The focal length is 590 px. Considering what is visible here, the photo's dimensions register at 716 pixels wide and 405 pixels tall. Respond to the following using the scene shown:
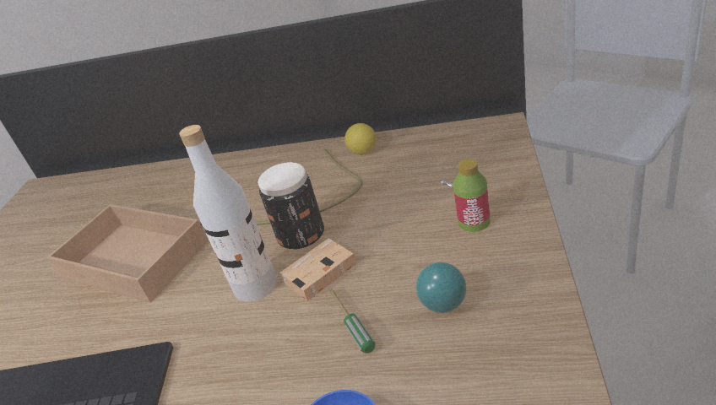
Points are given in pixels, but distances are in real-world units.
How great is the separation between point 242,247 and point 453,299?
1.067ft

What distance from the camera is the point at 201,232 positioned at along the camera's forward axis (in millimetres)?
1091

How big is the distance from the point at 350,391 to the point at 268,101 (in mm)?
782

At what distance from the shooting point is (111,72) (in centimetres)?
132.1

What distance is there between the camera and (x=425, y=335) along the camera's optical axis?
2.707ft

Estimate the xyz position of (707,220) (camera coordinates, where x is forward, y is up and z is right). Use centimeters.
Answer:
(206.8, -6.4, 123.5)

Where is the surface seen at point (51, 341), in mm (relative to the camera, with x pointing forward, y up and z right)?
(973, -231, -508)

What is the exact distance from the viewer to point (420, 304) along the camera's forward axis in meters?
0.87

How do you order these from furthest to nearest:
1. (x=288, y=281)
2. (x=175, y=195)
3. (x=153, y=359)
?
(x=175, y=195) → (x=288, y=281) → (x=153, y=359)

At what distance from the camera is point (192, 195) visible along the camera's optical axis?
1.26 m

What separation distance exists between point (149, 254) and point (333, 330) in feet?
1.45

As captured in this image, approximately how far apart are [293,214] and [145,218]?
349mm

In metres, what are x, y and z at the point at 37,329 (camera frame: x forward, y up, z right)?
(1.005, -0.218, -0.549)

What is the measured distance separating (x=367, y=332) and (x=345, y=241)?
23.2cm

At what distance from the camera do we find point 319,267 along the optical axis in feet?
3.11

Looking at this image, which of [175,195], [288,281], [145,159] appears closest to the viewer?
[288,281]

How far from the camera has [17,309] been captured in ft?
3.48

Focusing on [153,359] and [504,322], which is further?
[153,359]

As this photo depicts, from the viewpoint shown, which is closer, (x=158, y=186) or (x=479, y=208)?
(x=479, y=208)

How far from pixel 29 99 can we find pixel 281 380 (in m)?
1.00

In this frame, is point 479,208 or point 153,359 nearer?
point 153,359

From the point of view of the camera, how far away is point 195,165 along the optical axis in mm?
827

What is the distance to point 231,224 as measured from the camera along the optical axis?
0.86 meters
